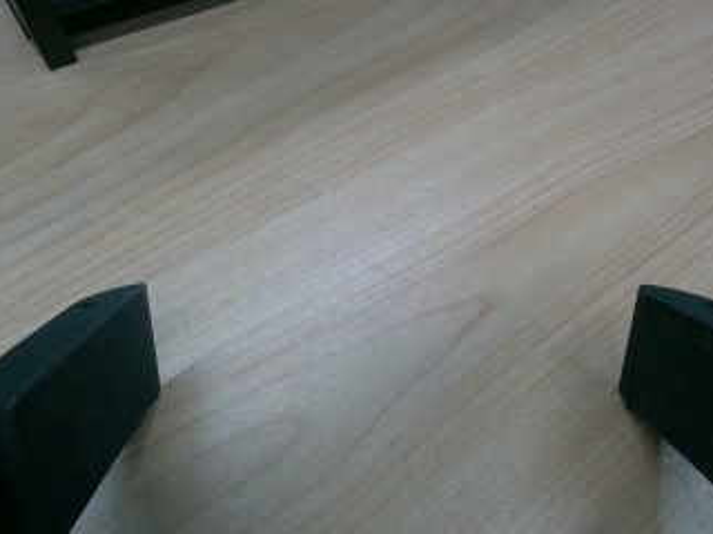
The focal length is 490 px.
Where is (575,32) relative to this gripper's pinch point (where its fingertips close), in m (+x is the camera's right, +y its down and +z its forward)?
(0.045, -0.063, 0.002)

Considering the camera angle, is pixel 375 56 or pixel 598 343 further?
pixel 375 56

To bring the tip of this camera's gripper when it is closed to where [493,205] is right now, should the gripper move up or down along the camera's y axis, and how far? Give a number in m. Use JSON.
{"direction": "up", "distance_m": 0.018}

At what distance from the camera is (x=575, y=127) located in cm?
9.3

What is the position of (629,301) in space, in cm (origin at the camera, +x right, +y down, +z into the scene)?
(3.9, 0.5, 7.0)

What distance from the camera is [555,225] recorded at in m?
0.078

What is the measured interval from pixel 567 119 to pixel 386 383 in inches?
2.62

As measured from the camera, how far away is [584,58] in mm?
108

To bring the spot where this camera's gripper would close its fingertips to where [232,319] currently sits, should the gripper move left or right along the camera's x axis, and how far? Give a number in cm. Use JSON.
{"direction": "left", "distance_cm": 2.4}

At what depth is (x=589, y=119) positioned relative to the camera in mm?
95

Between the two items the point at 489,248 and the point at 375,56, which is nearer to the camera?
the point at 489,248

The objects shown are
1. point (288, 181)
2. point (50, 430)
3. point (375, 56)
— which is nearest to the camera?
point (50, 430)

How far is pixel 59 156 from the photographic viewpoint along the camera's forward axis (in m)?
0.086

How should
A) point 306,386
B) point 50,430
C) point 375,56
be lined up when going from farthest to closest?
point 375,56 > point 306,386 > point 50,430

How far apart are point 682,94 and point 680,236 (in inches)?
1.65

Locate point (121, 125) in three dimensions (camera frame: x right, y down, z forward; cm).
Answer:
(-4.5, -2.7, 9.1)

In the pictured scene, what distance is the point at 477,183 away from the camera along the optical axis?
0.274 feet

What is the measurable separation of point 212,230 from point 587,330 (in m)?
0.057

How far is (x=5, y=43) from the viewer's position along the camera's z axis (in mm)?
109

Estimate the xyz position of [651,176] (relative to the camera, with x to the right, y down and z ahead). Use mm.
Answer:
(52, -16, 85)

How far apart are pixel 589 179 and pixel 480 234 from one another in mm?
25

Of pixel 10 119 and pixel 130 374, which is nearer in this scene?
pixel 130 374

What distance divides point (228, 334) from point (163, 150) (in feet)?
0.137

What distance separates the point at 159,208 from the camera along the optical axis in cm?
7.9

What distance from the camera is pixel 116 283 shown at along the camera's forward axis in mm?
70

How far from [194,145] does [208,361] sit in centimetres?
4.4

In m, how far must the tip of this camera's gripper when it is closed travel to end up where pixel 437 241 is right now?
0.040
